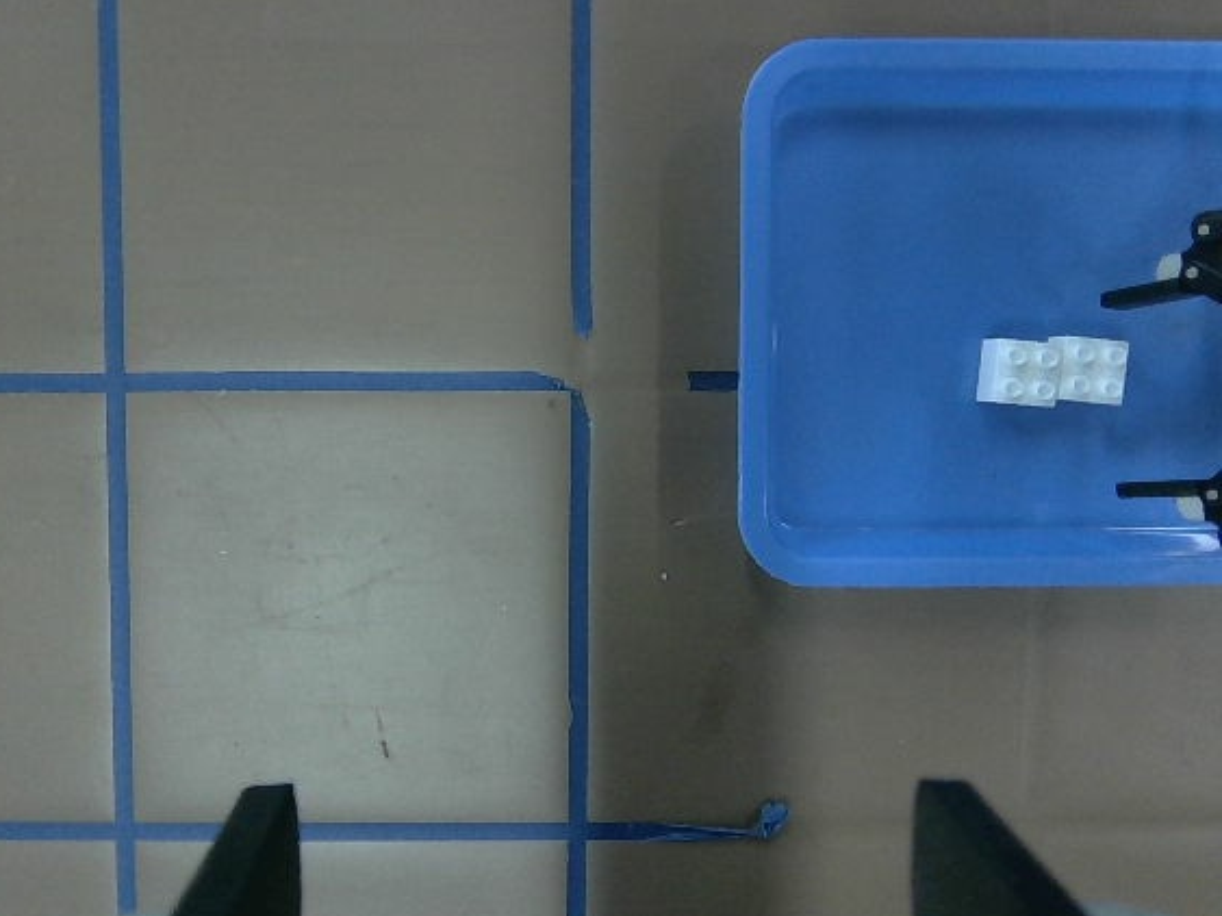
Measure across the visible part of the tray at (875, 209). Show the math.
Real size ≈ 26.2 cm
Edge pixels: (979, 40), (979, 584)
Size in the image = 584 − 40 = 544 px
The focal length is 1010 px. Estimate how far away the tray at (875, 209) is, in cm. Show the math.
Depth = focal length × real size ÷ size in the image = 1010 × 26.2 ÷ 544 = 48.6 cm
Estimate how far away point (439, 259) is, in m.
0.515
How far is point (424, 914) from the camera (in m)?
0.535
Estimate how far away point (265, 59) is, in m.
0.508
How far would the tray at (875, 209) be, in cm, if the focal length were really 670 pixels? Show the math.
Depth = focal length × real size ÷ size in the image = 670 × 26.2 ÷ 544 = 32.3 cm
